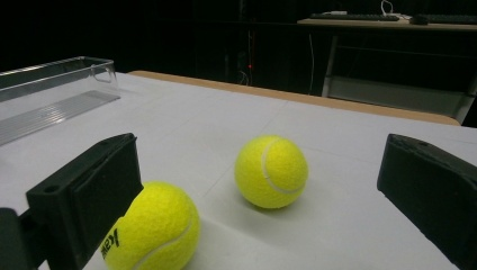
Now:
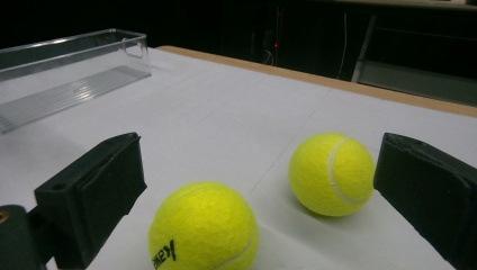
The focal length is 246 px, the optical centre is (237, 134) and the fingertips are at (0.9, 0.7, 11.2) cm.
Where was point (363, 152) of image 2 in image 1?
[293, 149]
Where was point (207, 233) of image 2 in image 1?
[145, 220]
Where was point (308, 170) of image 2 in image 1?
[246, 167]
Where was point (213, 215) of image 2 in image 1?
[152, 205]
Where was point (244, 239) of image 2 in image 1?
[181, 224]
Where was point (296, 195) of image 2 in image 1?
[241, 192]
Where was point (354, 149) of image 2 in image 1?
[284, 146]
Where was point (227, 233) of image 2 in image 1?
[164, 219]
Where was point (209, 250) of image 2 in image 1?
[148, 234]
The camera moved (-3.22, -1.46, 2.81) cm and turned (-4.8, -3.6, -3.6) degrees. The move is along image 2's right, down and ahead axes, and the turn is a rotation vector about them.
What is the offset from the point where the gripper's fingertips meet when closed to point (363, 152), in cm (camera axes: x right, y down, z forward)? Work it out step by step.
Match in image 1: (293, 149)
Lens distortion: small
With the camera's turn undone = (293, 149) rotated by (4.8, 3.6, 3.6) degrees = (309, 132)
Shift in x = 309 - 363 = -54 px
Pixels from centre = 309 - 237 = 72 px
Depth = (focal length * move right - pixels from centre * move ahead) / shift = (246 * (-3.22) - 72 * 2.81) / (-54) = (-792.12 - 202.32) / (-54) = -994.44 / (-54) = 18.4 cm
Right of the camera = (x - centre x) * depth / focal length = (363 - 237) * 18.4 / 246 = 9.4 cm
Down from the camera = (y - centre y) * depth / focal length = (152 - 134) * 18.4 / 246 = 1.3 cm
From the fingertips = (right, down, depth) - fingertips = (9.4, 1.3, 18.4) - (0.9, 0.7, 11.2) = (8.5, 0.6, 7.2) cm
Between the fingers? no
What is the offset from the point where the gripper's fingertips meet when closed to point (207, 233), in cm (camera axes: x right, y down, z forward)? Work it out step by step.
Match in image 1: (145, 220)
Lens distortion: small
With the camera's turn undone = (145, 220) rotated by (4.8, 3.6, 3.6) degrees = (160, 191)
Shift in x = 160 - 207 = -47 px
Pixels from centre = 160 - 237 = -77 px
Depth = (focal length * move right - pixels from centre * move ahead) / shift = (246 * (-3.22) - (-77) * 2.81) / (-47) = (-792.12 - (-216.37)) / (-47) = -575.75 / (-47) = 12.2 cm
Right of the camera = (x - centre x) * depth / focal length = (207 - 237) * 12.2 / 246 = -1.5 cm
Down from the camera = (y - centre y) * depth / focal length = (233 - 134) * 12.2 / 246 = 4.9 cm
From the fingertips = (right, down, depth) - fingertips = (-1.5, 4.9, 12.2) - (0.9, 0.7, 11.2) = (-2.4, 4.2, 1.0) cm
Between the fingers? no
